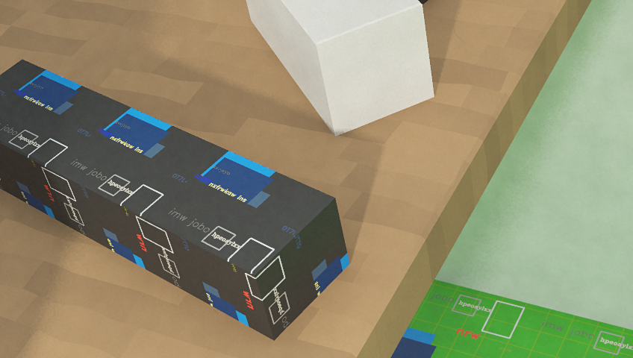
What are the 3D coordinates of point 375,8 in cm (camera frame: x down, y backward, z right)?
(-7.4, -50.0, 2.5)

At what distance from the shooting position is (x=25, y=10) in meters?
0.652

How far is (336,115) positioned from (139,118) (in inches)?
3.41

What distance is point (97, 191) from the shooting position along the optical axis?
0.463 meters

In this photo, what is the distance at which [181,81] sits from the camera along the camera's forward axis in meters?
0.575

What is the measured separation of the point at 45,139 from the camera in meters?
0.495

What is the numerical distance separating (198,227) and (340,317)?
64 mm

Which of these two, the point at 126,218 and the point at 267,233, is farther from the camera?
the point at 126,218

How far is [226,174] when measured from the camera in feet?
1.500

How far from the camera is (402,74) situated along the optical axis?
0.516 meters

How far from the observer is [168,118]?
55.4 centimetres

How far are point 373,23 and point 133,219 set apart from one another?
0.132 meters

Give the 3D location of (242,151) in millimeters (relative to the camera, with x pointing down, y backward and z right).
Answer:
(-13, -527, -34)

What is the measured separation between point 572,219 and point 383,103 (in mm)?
1029

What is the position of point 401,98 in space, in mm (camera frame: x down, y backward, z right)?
(-37, -524, 38)

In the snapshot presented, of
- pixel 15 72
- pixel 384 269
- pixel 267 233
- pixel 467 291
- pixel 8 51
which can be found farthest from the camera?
pixel 467 291

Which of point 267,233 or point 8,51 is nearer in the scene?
point 267,233

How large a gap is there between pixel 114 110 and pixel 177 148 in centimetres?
4.4

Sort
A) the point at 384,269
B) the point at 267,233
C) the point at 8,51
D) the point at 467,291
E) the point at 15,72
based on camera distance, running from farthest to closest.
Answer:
the point at 467,291 → the point at 8,51 → the point at 15,72 → the point at 384,269 → the point at 267,233

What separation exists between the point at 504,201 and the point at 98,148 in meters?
1.108

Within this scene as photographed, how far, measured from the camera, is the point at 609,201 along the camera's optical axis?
4.753 ft

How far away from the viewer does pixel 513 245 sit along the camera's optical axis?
5.213 feet
